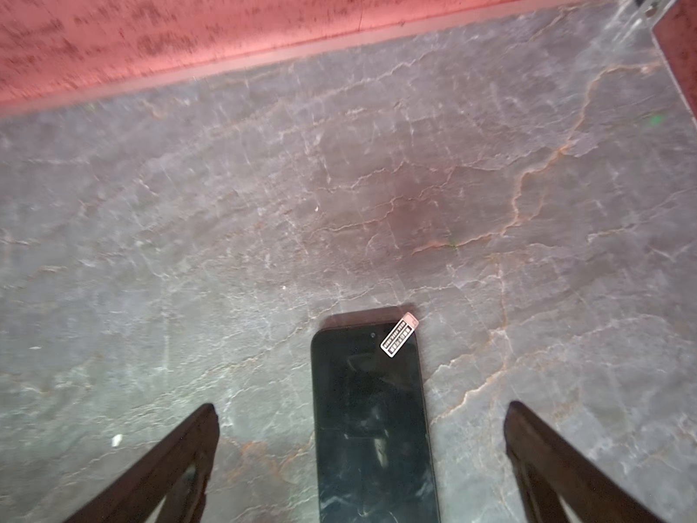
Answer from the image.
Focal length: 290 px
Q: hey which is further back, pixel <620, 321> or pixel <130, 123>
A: That's pixel <130, 123>.
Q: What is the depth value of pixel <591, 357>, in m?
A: I'd estimate 0.188 m.
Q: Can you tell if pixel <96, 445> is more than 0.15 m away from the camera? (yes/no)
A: Yes.
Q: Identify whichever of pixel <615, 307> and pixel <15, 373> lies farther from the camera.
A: Pixel <15, 373>.
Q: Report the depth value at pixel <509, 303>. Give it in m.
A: Approximately 0.202 m.
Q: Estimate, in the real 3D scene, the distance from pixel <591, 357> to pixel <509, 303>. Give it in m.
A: approx 0.058 m
